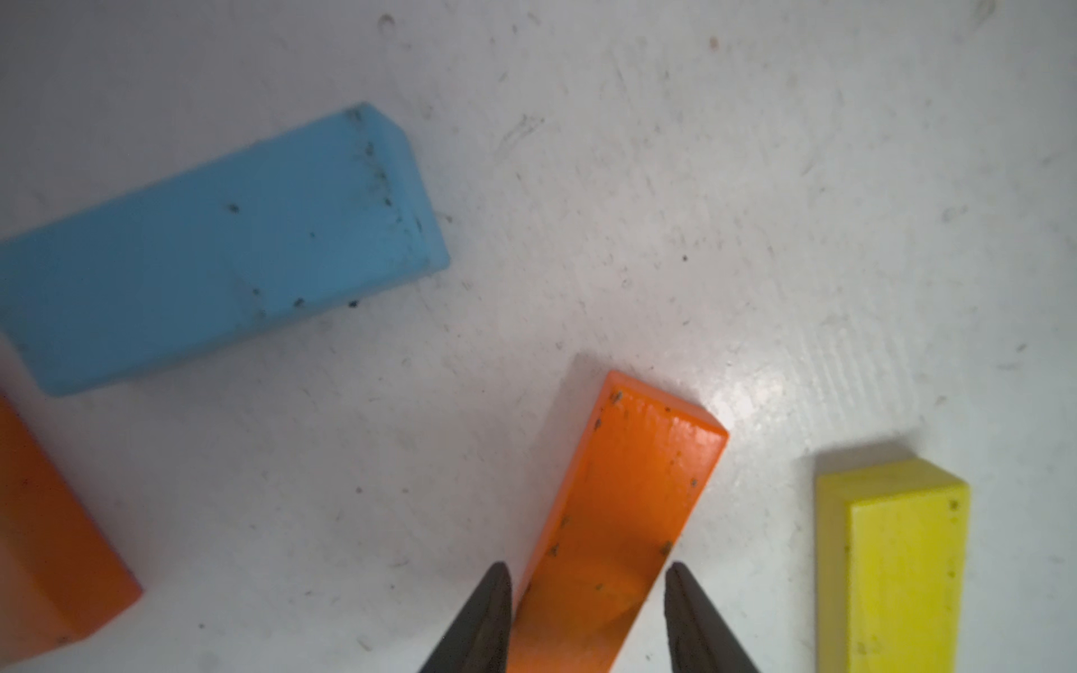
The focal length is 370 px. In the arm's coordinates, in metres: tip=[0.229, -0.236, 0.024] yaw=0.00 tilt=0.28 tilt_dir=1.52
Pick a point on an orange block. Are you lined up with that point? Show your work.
Orange block: at (634, 495)
Spot straight below the gripper: (571, 573)
Gap right in the image ≈ 0.014 m
Gap up in the image ≈ 0.023 m
Image right, in the arm's axes = (cos(yaw), sin(yaw)) = (cos(0.00), sin(0.00)) = (1.000, 0.000)
Image up, in the arm's axes = (-sin(yaw), cos(yaw)) = (0.000, 1.000)
Move = gap right × image right + gap up × image up = 0.014 × (1.000, 0.000) + 0.023 × (0.000, 1.000) = (0.014, 0.023) m
Goal = tip + move = (0.229, -0.236) + (0.014, 0.023) = (0.243, -0.213) m
Length of the move = √(0.014² + 0.023²) = 0.027 m
Lined up (within 0.02 m)? 0.027 ≥ 0.02, so no
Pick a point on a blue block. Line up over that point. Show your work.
Blue block: at (220, 245)
Spot straight below the gripper: (571, 573)
Gap right in the image ≈ -0.069 m
Gap up in the image ≈ 0.075 m
Image right, in the arm's axes = (cos(yaw), sin(yaw)) = (cos(0.00), sin(0.00)) = (1.000, 0.000)
Image up, in the arm's axes = (-sin(yaw), cos(yaw)) = (0.000, 1.000)
Move = gap right × image right + gap up × image up = -0.069 × (1.000, 0.000) + 0.075 × (0.000, 1.000) = (-0.069, 0.075) m
Goal = tip + move = (0.229, -0.236) + (-0.069, 0.075) = (0.160, -0.161) m
Length of the move = √((-0.069)² + 0.075²) = 0.102 m
Lined up before the move (within 0.02 m)? 0.102 ≥ 0.02, so no
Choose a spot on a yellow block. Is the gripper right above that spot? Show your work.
Yellow block: at (896, 570)
Spot straight below the gripper: (571, 573)
Gap right in the image ≈ 0.079 m
Gap up in the image ≈ 0.003 m
Image right, in the arm's axes = (cos(yaw), sin(yaw)) = (cos(0.00), sin(0.00)) = (1.000, 0.000)
Image up, in the arm's axes = (-sin(yaw), cos(yaw)) = (0.000, 1.000)
Move = gap right × image right + gap up × image up = 0.079 × (1.000, 0.000) + 0.003 × (0.000, 1.000) = (0.079, 0.003) m
Goal = tip + move = (0.229, -0.236) + (0.079, 0.003) = (0.308, -0.233) m
Length of the move = √(0.079² + 0.003²) = 0.079 m
Lined up (within 0.02 m)? 0.079 ≥ 0.02, so no
